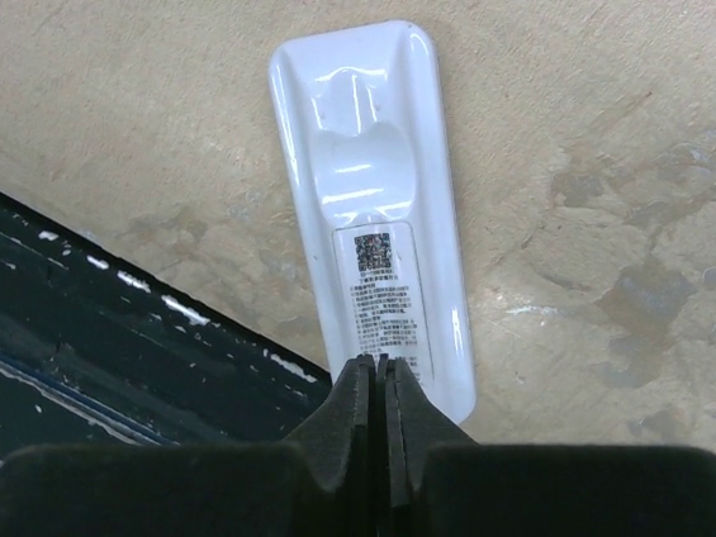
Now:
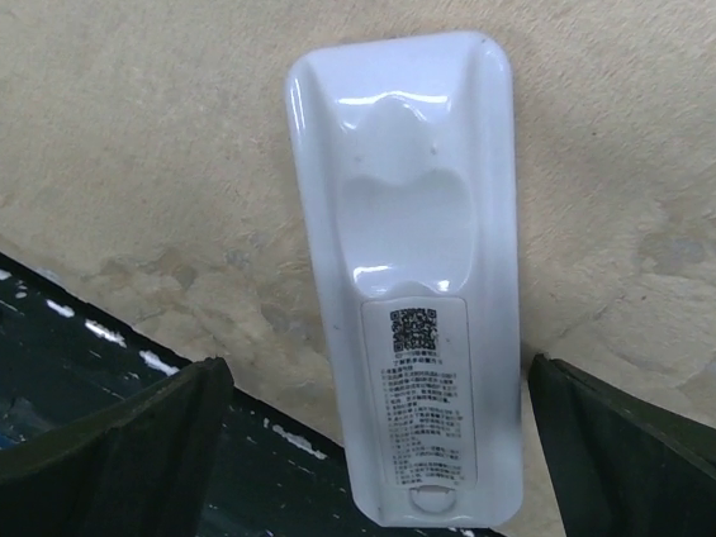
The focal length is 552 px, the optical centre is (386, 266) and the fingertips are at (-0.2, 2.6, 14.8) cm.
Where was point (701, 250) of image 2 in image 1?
[599, 185]
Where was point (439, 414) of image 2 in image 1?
[398, 325]
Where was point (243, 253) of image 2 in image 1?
[243, 208]
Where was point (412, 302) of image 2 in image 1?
[371, 229]
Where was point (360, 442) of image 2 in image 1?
[339, 354]
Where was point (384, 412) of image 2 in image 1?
[354, 325]
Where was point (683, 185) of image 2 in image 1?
[579, 133]
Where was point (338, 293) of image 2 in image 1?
[315, 227]
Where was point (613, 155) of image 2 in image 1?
[523, 112]
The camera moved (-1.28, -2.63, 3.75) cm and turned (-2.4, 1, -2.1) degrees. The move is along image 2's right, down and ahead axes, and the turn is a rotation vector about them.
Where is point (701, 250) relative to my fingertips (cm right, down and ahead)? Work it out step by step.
In image 1: (599, 185)
Lens distortion: small
Corrected for the turn = (599, 185) rotated by (2.4, -1, 2.1) degrees = (593, 170)
Shift in x = 593 - 701 = -108 px
Pixels from centre = 593 - 386 = 207 px
Depth = (focal length · move right - pixels from centre · move ahead) / shift = (552 · (-1.28) - 207 · 3.75) / (-108) = (-706.56 - 776.25) / (-108) = -1482.81 / (-108) = 13.7 cm
Right of the camera = (x - centre x) · depth / focal length = (701 - 386) · 13.7 / 552 = 7.8 cm
Down from the camera = (y - centre y) · depth / focal length = (250 - 266) · 13.7 / 552 = -0.4 cm
Offset = (right, down, depth) - fingertips = (7.8, -0.4, 13.7) - (-0.2, 2.6, 14.8) = (8.0, -3.0, -1.1) cm
Is that point where the fingertips would close? no
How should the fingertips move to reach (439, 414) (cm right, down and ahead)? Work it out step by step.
In image 1: (398, 325)
Lens distortion: small
Corrected for the turn = (398, 325) rotated by (2.4, -1, 2.1) degrees = (387, 302)
Shift in y = 302 - 414 = -112 px
Pixels from centre = 302 - 266 = 36 px
Depth = (focal length · move down - pixels from centre · move ahead) / shift = (552 · (-2.63) - 36 · 3.75) / (-112) = (-1451.76 - 135) / (-112) = -1586.76 / (-112) = 14.2 cm
Right of the camera = (x - centre x) · depth / focal length = (439 - 386) · 14.2 / 552 = 1.4 cm
Down from the camera = (y - centre y) · depth / focal length = (414 - 266) · 14.2 / 552 = 3.8 cm
Offset = (right, down, depth) - fingertips = (1.4, 3.8, 14.2) - (-0.2, 2.6, 14.8) = (1.6, 1.2, -0.6) cm
Is that point where the fingertips would close? yes
